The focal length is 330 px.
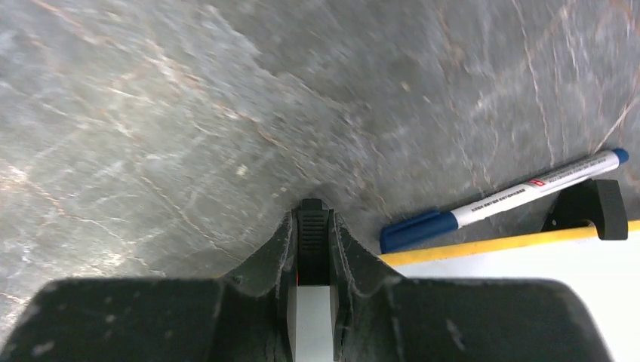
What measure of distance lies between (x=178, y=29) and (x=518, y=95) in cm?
14.2

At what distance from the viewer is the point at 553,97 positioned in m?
0.15

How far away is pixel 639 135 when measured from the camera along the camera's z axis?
0.598 feet

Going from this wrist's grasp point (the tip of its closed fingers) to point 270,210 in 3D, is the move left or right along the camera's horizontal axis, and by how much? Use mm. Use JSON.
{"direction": "left", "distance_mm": 20}

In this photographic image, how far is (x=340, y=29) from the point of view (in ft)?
0.37

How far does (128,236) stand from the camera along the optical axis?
0.14 metres

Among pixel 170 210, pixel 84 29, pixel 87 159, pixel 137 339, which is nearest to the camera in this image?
pixel 137 339

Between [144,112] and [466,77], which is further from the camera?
[466,77]

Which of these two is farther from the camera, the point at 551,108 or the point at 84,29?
the point at 551,108

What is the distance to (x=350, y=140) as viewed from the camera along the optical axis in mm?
139

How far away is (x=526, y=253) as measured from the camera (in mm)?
180

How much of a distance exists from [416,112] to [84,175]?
0.13 meters

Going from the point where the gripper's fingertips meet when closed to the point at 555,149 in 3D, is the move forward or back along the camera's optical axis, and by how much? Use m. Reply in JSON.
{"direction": "forward", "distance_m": 0.023}

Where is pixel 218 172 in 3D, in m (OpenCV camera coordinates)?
(-0.041, -0.004, 0.133)

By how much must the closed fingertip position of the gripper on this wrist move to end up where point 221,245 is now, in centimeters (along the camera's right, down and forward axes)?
(-4.4, 1.3, 0.5)

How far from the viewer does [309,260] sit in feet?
0.43

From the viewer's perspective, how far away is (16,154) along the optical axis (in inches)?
4.34

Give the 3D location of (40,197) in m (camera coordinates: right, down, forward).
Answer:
(-0.104, 0.006, 0.121)

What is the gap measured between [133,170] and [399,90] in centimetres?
10.8

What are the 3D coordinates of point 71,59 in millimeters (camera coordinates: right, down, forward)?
(-76, -37, 99)

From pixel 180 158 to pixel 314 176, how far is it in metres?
0.06

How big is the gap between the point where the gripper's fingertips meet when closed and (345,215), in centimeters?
2.0

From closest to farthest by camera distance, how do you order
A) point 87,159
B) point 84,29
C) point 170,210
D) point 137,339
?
point 137,339 → point 84,29 → point 87,159 → point 170,210

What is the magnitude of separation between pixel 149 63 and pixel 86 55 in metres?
0.02

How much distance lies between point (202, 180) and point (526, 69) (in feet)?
0.48

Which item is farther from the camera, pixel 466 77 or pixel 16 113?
pixel 466 77

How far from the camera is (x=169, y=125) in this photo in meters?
0.12
